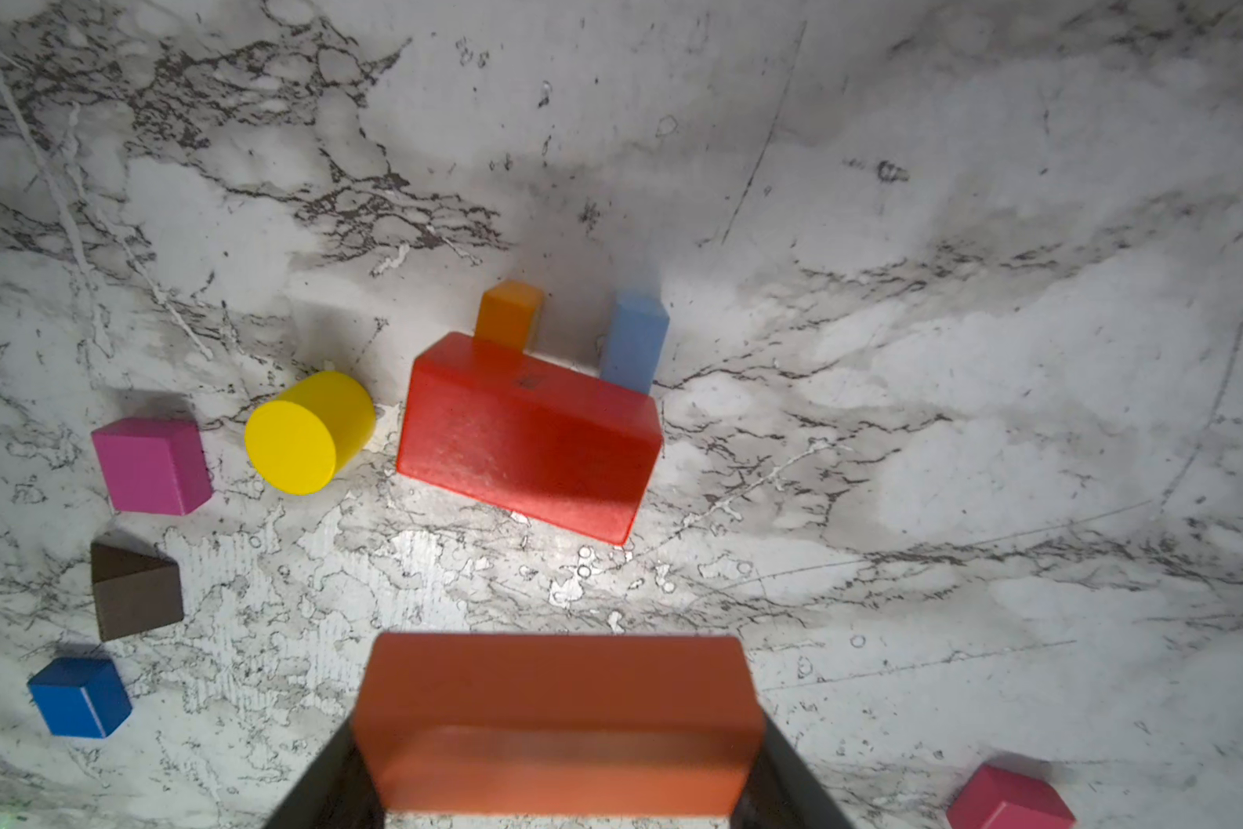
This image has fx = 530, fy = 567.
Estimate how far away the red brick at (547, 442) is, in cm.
12.3
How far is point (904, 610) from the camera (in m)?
0.195
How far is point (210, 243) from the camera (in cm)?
17.5
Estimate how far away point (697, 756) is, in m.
0.079
